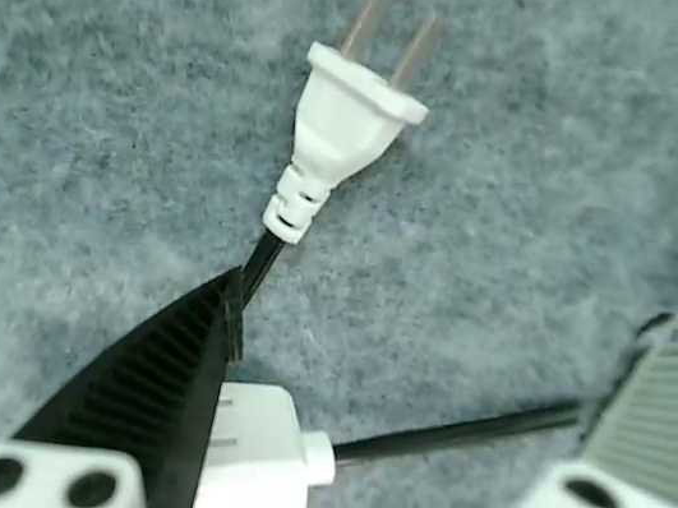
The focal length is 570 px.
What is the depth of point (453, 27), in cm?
11.7
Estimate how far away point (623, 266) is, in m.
0.129
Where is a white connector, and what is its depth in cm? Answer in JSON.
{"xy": [353, 112], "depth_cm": 10.8}
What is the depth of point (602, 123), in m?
0.121
